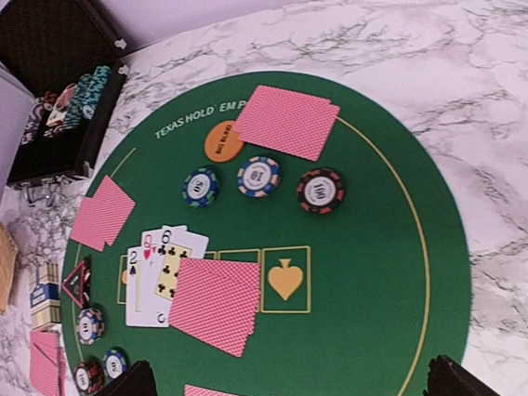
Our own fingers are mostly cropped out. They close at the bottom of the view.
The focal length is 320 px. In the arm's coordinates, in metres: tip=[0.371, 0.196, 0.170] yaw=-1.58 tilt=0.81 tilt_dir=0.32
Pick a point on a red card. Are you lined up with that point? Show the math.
Red card: pixel (292, 123)
Where the gripper would land, going straight down: (357, 342)
Error right in the picture ≈ -0.049 m
Error up in the picture ≈ 0.206 m
Picture right, in the arm's axes = (cos(yaw), sin(yaw)) = (cos(-1.58), sin(-1.58)) = (-0.009, -1.000)
Picture up, in the arm's axes = (-sin(yaw), cos(yaw)) = (1.000, -0.009)
Move = error right × picture right + error up × picture up = -0.049 × (-0.009, -1.000) + 0.206 × (1.000, -0.009) = (0.206, 0.047) m
Goal = tip + move = (0.371, 0.196) + (0.206, 0.047) = (0.577, 0.243) m
Distance to move = √(0.206² + 0.047²) = 0.211 m
Lined up (within 0.02 m)? 0.211 ≥ 0.02, so no
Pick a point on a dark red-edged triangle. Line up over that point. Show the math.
Dark red-edged triangle: pixel (72, 285)
Where the gripper would land, going straight down: (357, 342)
Error right in the picture ≈ -0.345 m
Error up in the picture ≈ 0.048 m
Picture right, in the arm's axes = (cos(yaw), sin(yaw)) = (cos(-1.58), sin(-1.58)) = (-0.009, -1.000)
Picture up, in the arm's axes = (-sin(yaw), cos(yaw)) = (1.000, -0.009)
Move = error right × picture right + error up × picture up = -0.345 × (-0.009, -1.000) + 0.048 × (1.000, -0.009) = (0.051, 0.345) m
Goal = tip + move = (0.371, 0.196) + (0.051, 0.345) = (0.422, 0.541) m
Distance to move = √(0.051² + 0.345²) = 0.349 m
Lined up already (within 0.02 m)? 0.349 ≥ 0.02, so no
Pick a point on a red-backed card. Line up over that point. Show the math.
Red-backed card: pixel (110, 211)
Where the gripper would land, going straight down: (357, 342)
Error right in the picture ≈ -0.293 m
Error up in the picture ≈ 0.145 m
Picture right, in the arm's axes = (cos(yaw), sin(yaw)) = (cos(-1.58), sin(-1.58)) = (-0.009, -1.000)
Picture up, in the arm's axes = (-sin(yaw), cos(yaw)) = (1.000, -0.009)
Move = error right × picture right + error up × picture up = -0.293 × (-0.009, -1.000) + 0.145 × (1.000, -0.009) = (0.148, 0.292) m
Goal = tip + move = (0.371, 0.196) + (0.148, 0.292) = (0.519, 0.488) m
Distance to move = √(0.148² + 0.292²) = 0.327 m
Lined up already (within 0.02 m)? 0.327 ≥ 0.02, so no
